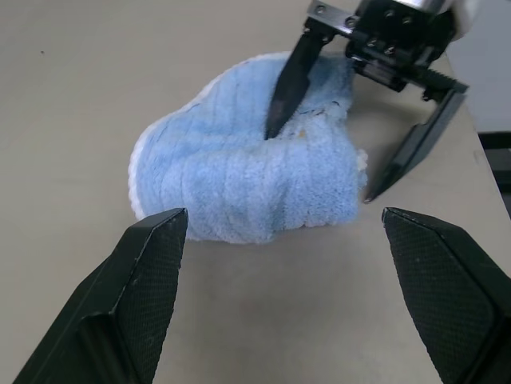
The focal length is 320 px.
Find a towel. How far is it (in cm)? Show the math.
Location: (204, 160)
Opposite edges: (128, 170), (347, 135)
Size in the image = sqrt((347 - 128)^2 + (170 - 135)^2) = 222 px
Actual size ≈ 12.6 cm
Depth = focal length * actual size / size in the image = 320 * 12.6 / 222 = 18.2 cm
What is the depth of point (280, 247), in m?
0.182
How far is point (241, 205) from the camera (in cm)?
15.7
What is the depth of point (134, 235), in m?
0.074
